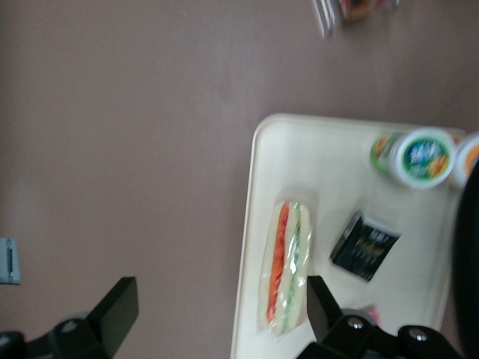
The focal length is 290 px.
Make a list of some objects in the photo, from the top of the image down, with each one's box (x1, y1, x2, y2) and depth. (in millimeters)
1. white plastic tray: [231, 114, 459, 359]; 362 mm
2. white lidded cup: [370, 127, 456, 189]; 271 mm
3. white lidded cup: [449, 132, 479, 189]; 267 mm
4. wrapped sandwich: [258, 202, 311, 335]; 360 mm
5. small black box: [330, 211, 400, 281]; 346 mm
6. gray plastic part: [0, 238, 20, 285]; 429 mm
7. pink object: [367, 308, 381, 327]; 385 mm

